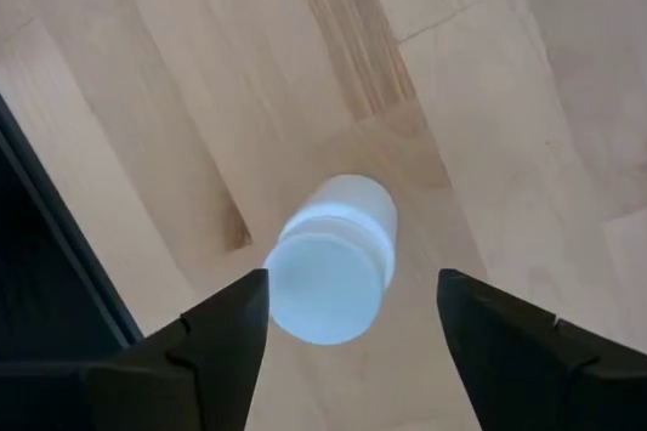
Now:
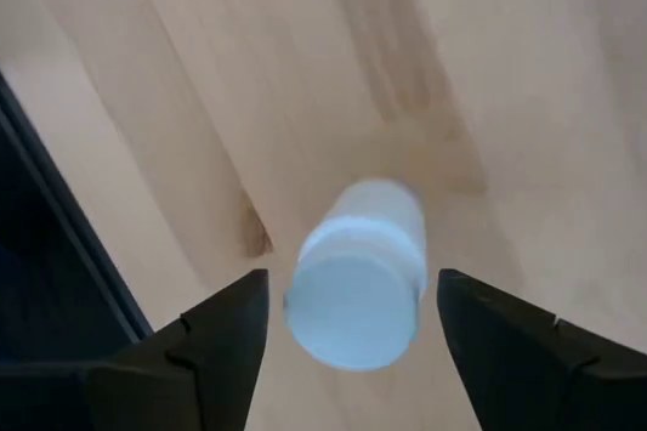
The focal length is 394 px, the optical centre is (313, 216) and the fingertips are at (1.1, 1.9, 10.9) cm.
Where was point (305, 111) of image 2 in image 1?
[282, 111]
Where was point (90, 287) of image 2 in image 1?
[75, 283]
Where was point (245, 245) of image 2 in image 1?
[225, 239]
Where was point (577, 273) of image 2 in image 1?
[533, 259]
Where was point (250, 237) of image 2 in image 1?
[230, 230]
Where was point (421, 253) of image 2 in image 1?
[392, 241]
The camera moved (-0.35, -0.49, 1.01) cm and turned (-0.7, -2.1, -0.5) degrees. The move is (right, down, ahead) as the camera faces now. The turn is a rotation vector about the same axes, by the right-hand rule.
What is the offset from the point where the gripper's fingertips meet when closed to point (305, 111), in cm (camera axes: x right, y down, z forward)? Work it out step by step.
Same point in image 1: (282, 111)
Lens distortion: small
Without the rotation = (282, 111) rotated by (0.7, 2.1, 0.5) degrees = (297, 106)
Shift in x = 297 - 305 = -8 px, too small to triangulate
Estimated depth: about 15.6 cm
Right of the camera = (x - centre x) * depth / focal length = (305 - 313) * 15.6 / 394 = -0.3 cm
Down from the camera = (y - centre y) * depth / focal length = (111 - 216) * 15.6 / 394 = -4.2 cm
From the fingertips = (right, down, depth) - fingertips = (-0.3, -4.2, 15.6) - (1.1, 1.9, 10.9) = (-1.4, -6.1, 4.7) cm
Between the fingers? no
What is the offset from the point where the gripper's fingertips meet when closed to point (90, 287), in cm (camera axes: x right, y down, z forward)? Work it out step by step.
Same point in image 1: (75, 283)
Lens distortion: small
Without the rotation = (75, 283) rotated by (0.7, 2.1, 0.5) degrees = (94, 275)
Shift in y = 275 - 287 = -12 px
Pixels from centre = 275 - 216 = 59 px
Depth = (focal length * move down - pixels from centre * move ahead) / shift = (394 * (-0.49) - 59 * 1.01) / (-12) = (-193.06 - 59.59) / (-12) = -252.65 / (-12) = 21.1 cm
Right of the camera: about -12.1 cm
Down from the camera: about 3.8 cm
From the fingertips = (right, down, depth) - fingertips = (-12.1, 3.8, 21.1) - (1.1, 1.9, 10.9) = (-13.2, 1.9, 10.2) cm
Between the fingers? no
